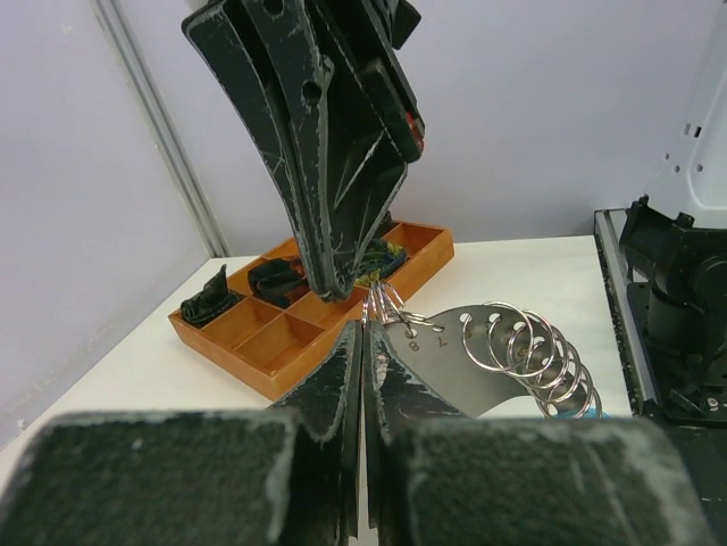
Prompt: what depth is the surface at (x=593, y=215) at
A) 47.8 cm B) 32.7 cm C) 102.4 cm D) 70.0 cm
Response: D

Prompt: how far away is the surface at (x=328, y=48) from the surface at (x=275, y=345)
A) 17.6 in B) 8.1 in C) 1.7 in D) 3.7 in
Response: A

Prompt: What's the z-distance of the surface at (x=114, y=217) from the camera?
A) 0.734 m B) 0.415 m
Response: A

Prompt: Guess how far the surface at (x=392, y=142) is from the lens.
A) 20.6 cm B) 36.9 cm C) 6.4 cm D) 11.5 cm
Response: A

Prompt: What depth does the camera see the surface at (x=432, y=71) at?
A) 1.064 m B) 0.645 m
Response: B

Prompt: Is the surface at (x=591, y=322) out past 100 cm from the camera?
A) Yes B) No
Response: B

